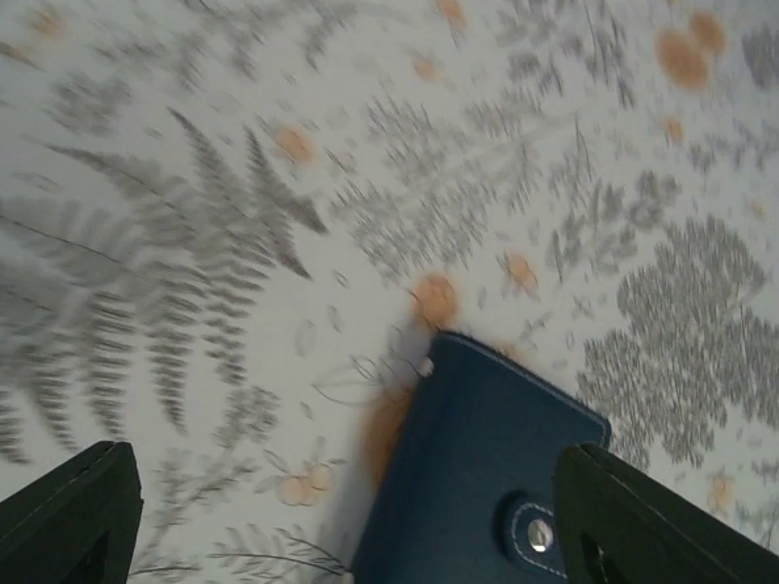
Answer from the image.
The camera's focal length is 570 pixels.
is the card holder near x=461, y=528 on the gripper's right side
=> yes
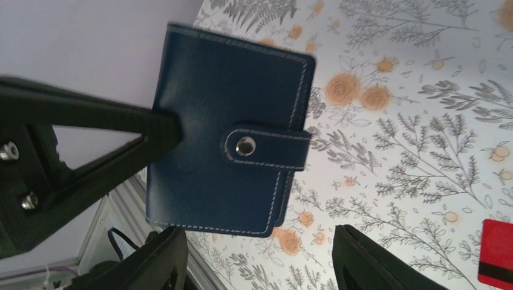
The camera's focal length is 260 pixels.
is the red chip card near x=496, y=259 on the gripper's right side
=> yes
